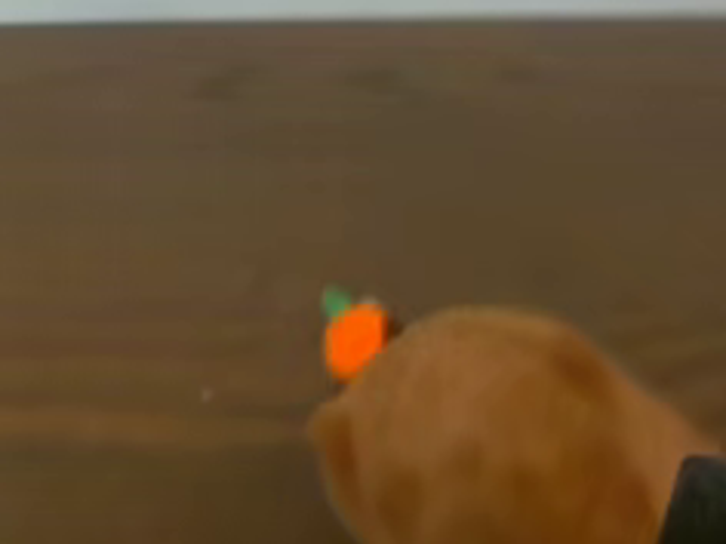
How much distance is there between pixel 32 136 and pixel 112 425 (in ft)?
0.651

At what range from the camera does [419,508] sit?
237mm

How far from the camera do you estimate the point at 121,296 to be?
0.378m

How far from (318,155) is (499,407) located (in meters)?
0.259

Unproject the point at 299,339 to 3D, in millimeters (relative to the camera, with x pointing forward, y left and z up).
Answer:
(368, 24, -24)

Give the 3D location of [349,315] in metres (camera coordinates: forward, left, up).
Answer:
(0.311, 0.005, -0.013)

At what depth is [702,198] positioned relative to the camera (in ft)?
1.532

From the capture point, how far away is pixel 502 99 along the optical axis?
53.1 cm

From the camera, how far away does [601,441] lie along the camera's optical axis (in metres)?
0.227

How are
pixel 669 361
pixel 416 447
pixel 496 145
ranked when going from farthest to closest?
pixel 496 145
pixel 669 361
pixel 416 447

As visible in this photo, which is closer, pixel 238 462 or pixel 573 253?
pixel 238 462

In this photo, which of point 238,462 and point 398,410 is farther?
point 238,462

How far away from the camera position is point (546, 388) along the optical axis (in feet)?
0.764

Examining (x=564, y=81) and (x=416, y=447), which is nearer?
(x=416, y=447)

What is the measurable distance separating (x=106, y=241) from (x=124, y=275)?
24 millimetres

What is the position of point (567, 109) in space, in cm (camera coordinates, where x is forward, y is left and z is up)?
(52.6, -10.0, 8.3)

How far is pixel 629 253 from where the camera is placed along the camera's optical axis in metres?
0.429

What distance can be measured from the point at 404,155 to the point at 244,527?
22.6 cm

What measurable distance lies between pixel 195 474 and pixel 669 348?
176 mm

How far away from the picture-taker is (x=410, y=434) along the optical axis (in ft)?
0.792

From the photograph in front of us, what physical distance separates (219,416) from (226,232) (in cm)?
10.6

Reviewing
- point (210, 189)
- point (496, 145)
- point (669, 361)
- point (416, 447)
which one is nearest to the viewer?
point (416, 447)

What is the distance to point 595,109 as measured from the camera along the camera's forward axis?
52.8 cm
